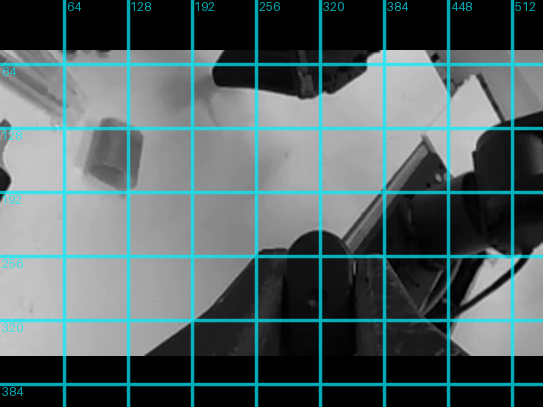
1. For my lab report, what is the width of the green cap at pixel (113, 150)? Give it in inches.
1.1 in
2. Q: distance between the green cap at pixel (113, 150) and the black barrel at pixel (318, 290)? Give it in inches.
11.1 in
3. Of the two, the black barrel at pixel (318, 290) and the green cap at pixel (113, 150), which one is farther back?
the green cap
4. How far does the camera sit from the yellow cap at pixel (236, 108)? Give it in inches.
18.9 in
